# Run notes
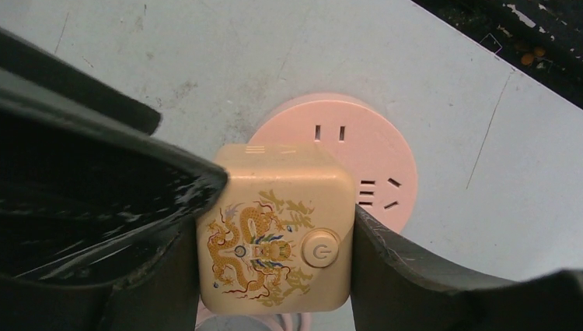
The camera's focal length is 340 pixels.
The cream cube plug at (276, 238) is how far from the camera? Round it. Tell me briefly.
Roughly 4 inches.

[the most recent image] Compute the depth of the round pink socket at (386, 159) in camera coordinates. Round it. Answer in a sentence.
I'd say 7 inches.

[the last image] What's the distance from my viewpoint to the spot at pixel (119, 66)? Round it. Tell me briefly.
Roughly 7 inches from the viewpoint.

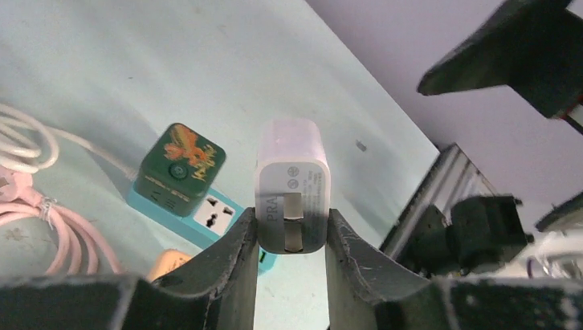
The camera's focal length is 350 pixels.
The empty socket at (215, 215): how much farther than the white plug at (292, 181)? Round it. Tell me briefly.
9 inches farther.

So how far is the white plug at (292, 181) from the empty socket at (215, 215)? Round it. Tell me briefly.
About 10 inches apart.

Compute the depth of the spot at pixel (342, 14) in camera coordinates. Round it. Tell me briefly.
28 inches from the camera.

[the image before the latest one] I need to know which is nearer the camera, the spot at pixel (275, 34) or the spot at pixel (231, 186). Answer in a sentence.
That would be the spot at pixel (231, 186).

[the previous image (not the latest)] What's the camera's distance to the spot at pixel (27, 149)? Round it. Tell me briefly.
Around 3 inches.

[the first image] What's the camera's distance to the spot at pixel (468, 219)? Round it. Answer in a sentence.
The spot at pixel (468, 219) sits about 9 inches away.

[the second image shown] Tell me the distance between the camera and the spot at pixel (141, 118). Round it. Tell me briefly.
Close to 15 inches.

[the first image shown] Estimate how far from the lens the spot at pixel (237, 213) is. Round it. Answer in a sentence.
I'd say 4 inches.

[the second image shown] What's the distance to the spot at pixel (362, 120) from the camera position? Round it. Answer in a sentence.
The spot at pixel (362, 120) sits about 24 inches away.

